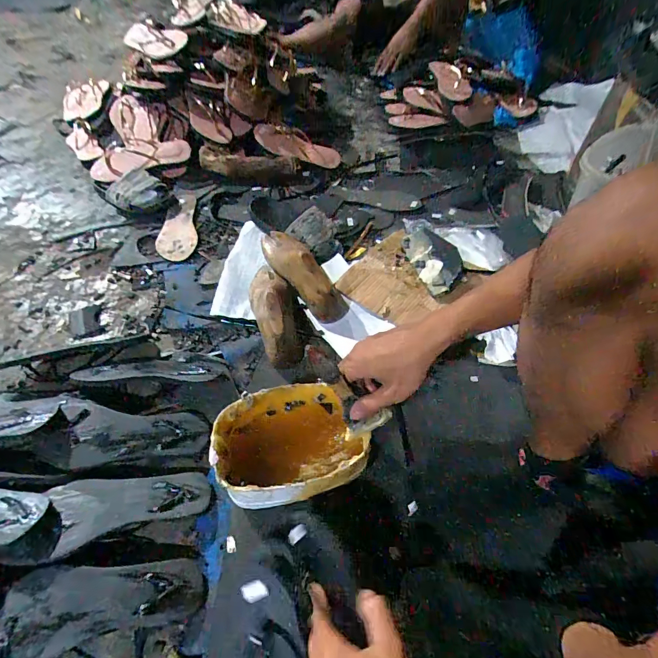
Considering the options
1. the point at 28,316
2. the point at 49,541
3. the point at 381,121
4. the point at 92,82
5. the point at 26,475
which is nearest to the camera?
the point at 49,541

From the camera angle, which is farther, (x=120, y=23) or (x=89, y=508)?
(x=120, y=23)

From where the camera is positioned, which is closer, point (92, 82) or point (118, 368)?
point (118, 368)

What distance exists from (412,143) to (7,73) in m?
1.408

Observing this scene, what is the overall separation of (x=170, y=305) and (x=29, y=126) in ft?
2.878

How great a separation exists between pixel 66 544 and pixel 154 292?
1.484ft

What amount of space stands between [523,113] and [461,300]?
40.57 inches

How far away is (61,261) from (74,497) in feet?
1.807

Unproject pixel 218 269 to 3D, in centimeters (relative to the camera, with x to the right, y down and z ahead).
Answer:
(-22.4, -12.0, 75.4)

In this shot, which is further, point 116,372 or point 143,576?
point 116,372

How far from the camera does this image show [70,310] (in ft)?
2.370

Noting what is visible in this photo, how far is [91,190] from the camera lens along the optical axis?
922 mm

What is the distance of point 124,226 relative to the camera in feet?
2.796

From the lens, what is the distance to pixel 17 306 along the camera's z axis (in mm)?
740

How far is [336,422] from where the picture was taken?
1.684 feet

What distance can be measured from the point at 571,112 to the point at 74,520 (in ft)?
4.789

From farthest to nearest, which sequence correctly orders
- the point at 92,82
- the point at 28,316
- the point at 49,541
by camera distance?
1. the point at 92,82
2. the point at 28,316
3. the point at 49,541

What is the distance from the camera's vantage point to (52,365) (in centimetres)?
59.2

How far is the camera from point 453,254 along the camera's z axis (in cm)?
67.3

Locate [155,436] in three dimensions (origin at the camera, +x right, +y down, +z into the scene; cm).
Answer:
(-25.4, 15.8, 53.9)

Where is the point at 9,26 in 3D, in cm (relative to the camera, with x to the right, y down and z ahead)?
(-120.1, -114.0, 141.0)

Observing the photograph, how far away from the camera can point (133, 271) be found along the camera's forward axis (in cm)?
77.4

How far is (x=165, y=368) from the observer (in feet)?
1.983
